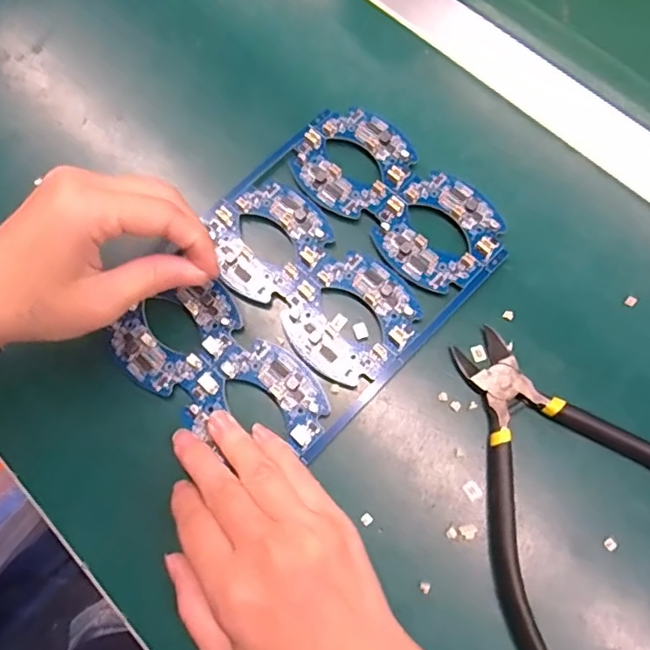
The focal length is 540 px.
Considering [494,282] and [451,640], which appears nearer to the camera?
[451,640]

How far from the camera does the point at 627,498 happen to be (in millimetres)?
261

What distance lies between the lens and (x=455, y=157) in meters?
0.32

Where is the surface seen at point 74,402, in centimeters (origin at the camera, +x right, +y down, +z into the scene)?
(-13.0, 4.0, 28.2)

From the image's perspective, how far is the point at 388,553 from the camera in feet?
0.84

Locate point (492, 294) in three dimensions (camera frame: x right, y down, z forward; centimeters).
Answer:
(9.0, -1.6, 29.3)

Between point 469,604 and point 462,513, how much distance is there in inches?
1.56

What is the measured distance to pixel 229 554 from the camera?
215mm

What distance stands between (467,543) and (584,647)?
0.07 m

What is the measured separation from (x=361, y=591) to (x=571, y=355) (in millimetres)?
159

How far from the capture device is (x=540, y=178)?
0.32 meters

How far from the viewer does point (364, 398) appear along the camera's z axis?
0.28 meters

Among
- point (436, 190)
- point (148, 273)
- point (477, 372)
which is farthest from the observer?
point (436, 190)

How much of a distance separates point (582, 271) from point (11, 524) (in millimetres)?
456

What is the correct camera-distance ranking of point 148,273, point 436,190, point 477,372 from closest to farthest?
point 148,273 < point 477,372 < point 436,190

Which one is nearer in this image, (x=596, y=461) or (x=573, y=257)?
(x=596, y=461)

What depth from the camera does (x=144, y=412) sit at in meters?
0.28

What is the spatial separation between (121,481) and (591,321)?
0.845 feet

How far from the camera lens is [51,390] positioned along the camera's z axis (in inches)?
11.12

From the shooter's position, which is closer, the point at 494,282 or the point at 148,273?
the point at 148,273

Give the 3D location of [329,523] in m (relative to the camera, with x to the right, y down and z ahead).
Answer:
(0.002, 0.082, 0.224)

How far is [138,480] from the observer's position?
272mm

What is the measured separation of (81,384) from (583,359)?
0.26 metres
